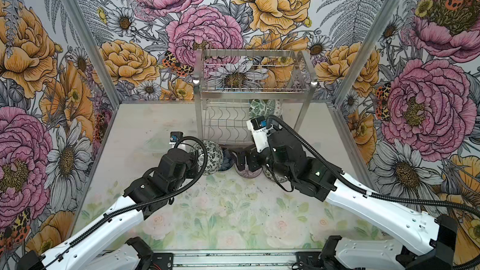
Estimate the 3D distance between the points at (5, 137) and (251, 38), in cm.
90.1
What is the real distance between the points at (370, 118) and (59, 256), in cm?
116.3
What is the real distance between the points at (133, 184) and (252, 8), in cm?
76.8
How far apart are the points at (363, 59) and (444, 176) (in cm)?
57.0
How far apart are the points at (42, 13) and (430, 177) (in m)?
1.359
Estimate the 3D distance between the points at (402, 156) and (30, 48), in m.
1.294
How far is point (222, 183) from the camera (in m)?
0.940
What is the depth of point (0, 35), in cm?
59.2
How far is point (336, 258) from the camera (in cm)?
63.9
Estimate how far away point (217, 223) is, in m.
0.840
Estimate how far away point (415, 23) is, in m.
0.790
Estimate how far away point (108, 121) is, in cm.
118.2
